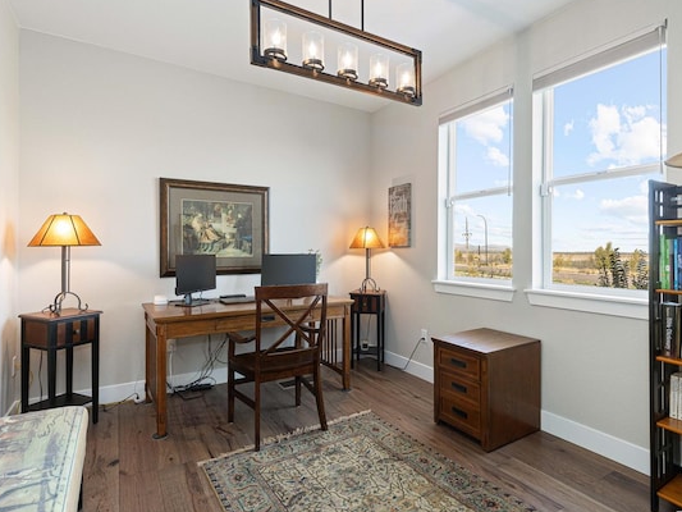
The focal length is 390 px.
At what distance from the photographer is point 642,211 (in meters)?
2.27

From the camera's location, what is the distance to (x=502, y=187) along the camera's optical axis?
310 cm

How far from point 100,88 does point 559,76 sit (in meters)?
3.51

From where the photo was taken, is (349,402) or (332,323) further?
(332,323)

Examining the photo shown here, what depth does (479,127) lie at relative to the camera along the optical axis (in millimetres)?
3354

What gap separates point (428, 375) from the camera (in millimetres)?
3693

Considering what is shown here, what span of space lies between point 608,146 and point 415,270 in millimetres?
1951

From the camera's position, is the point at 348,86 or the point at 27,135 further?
the point at 27,135

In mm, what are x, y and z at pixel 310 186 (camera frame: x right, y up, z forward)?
(-329, 758, 4193)

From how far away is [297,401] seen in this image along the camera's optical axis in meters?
3.11

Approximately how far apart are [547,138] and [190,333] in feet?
9.55

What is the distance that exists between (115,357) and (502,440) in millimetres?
3040

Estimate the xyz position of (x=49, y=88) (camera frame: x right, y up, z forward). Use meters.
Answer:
(-2.24, 1.28, 3.01)

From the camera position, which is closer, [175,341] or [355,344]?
[175,341]

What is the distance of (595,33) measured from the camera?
93.8 inches

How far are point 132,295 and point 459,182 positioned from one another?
10.1 feet

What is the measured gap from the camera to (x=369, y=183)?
4.59 meters

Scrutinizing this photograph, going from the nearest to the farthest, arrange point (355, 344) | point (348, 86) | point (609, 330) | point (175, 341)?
1. point (348, 86)
2. point (609, 330)
3. point (175, 341)
4. point (355, 344)

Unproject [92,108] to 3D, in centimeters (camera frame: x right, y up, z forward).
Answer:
(-201, 120, 317)

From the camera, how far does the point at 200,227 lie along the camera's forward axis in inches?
141

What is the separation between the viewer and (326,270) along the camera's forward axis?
14.0ft

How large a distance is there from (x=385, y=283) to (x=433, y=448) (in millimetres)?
2104

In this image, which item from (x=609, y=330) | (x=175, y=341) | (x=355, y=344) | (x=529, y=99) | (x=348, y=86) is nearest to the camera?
(x=348, y=86)
